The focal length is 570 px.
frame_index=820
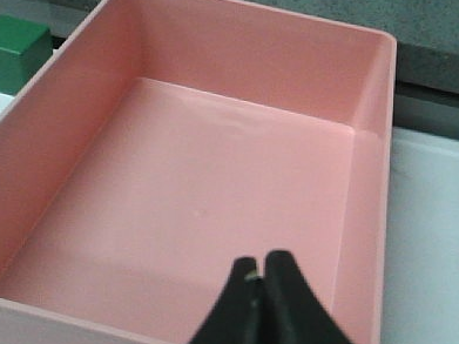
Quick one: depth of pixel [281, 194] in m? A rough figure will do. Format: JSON {"value_m": 0.45}
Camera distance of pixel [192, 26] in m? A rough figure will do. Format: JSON {"value_m": 0.50}
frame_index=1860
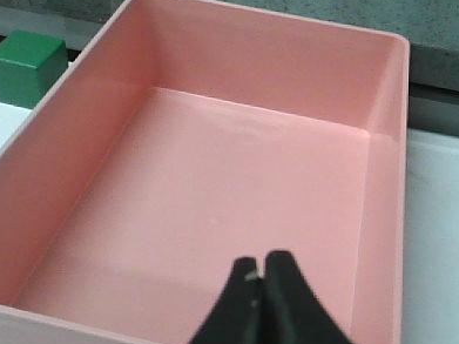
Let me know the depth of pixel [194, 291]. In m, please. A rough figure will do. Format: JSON {"value_m": 0.39}
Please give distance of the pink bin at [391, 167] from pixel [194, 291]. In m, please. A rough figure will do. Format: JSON {"value_m": 0.16}
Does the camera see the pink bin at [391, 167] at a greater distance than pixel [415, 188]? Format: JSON {"value": false}
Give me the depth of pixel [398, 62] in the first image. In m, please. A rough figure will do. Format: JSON {"value_m": 0.49}
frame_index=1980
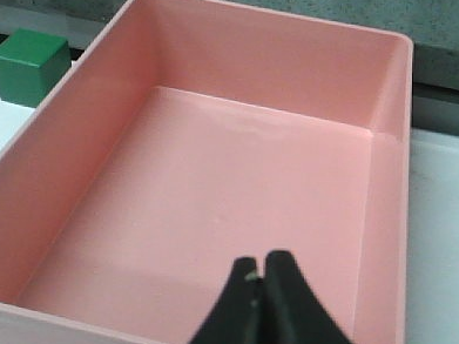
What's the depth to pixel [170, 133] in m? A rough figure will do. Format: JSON {"value_m": 0.50}
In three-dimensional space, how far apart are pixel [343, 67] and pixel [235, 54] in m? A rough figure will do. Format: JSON {"value_m": 0.10}
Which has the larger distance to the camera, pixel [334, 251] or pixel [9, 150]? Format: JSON {"value": "pixel [334, 251]"}
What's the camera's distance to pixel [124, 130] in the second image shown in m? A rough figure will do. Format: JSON {"value_m": 0.50}
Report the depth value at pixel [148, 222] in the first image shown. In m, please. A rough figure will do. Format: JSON {"value_m": 0.42}
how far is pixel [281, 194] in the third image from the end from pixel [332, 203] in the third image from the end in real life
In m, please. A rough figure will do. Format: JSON {"value_m": 0.04}
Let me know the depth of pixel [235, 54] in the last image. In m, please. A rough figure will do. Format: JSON {"value_m": 0.51}
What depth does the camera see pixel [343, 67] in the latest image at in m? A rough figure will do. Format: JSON {"value_m": 0.49}
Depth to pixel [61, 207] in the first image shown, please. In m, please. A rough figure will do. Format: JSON {"value_m": 0.43}
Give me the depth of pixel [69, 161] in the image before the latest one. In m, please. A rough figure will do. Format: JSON {"value_m": 0.42}
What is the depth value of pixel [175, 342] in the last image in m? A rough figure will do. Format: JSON {"value_m": 0.36}
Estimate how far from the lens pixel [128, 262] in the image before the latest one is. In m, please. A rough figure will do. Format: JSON {"value_m": 0.40}
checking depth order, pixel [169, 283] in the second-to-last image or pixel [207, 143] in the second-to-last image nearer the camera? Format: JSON {"value": "pixel [169, 283] in the second-to-last image"}
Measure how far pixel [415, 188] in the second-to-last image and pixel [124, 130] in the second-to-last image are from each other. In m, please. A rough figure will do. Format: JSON {"value_m": 0.25}
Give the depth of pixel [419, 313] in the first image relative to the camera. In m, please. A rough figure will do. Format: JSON {"value_m": 0.39}
